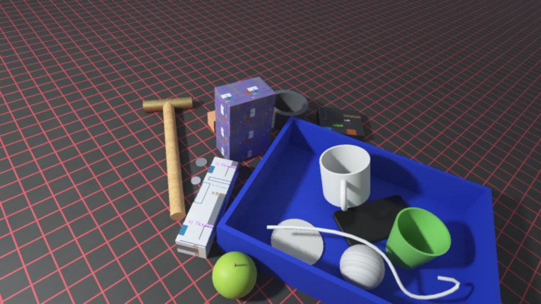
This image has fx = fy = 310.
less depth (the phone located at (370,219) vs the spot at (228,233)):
spot at (228,233)
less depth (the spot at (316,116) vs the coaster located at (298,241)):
coaster located at (298,241)
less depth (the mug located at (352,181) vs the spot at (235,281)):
spot at (235,281)
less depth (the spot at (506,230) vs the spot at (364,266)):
spot at (364,266)
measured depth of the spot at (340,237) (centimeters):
55
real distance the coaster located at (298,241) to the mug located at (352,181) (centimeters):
14
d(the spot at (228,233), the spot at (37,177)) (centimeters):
40
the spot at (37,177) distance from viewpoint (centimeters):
58
